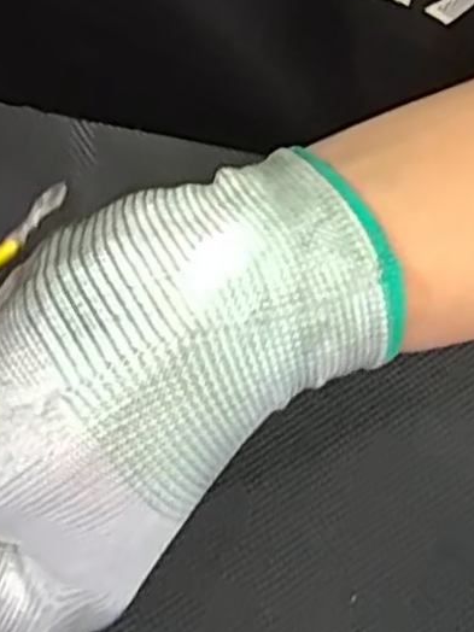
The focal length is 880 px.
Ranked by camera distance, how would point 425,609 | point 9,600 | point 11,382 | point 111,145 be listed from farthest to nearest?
point 111,145
point 425,609
point 9,600
point 11,382

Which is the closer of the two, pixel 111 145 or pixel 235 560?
pixel 235 560

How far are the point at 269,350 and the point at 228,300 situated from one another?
1.4 centimetres

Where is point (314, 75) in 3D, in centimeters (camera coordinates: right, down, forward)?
(2.3, -7.0, 25.3)

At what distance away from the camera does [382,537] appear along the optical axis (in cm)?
23.5

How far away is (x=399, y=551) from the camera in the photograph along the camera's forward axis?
23.3cm

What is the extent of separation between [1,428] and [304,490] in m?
0.10

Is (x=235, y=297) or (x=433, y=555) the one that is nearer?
(x=235, y=297)

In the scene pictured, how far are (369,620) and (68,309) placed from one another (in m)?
0.12

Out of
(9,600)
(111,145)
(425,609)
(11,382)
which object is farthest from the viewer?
(111,145)

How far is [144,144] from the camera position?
0.28 meters

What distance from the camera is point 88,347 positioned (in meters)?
0.17

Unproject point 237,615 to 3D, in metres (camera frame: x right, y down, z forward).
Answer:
(0.000, 0.077, 0.233)

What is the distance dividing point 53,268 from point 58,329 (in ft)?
0.06

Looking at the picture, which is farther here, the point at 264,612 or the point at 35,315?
the point at 264,612

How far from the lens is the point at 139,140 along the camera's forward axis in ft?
0.93

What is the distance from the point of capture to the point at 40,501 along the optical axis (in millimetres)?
179

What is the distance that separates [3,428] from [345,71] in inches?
5.51

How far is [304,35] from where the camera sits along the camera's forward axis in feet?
0.80

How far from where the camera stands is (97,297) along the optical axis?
0.18 m

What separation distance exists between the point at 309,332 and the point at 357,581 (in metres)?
0.08

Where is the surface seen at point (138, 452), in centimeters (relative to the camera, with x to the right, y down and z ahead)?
(-1.9, 2.7, 18.1)

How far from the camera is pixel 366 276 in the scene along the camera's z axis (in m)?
0.19
